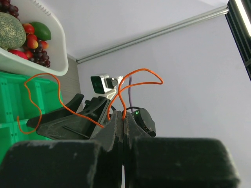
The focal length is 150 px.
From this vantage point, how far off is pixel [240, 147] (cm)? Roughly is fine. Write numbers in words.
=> Seventy-three centimetres
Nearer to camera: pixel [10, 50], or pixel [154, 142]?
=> Pixel [154, 142]
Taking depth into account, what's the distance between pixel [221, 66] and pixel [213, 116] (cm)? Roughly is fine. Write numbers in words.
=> Twenty-six centimetres
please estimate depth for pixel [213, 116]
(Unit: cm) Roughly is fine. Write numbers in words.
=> Seventy-eight centimetres
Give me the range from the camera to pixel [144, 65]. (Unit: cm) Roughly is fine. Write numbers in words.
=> Ninety-three centimetres
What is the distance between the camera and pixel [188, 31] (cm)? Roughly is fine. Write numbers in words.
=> Eighty-seven centimetres
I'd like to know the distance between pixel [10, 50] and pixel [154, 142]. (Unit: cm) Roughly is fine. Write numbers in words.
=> Sixty-five centimetres
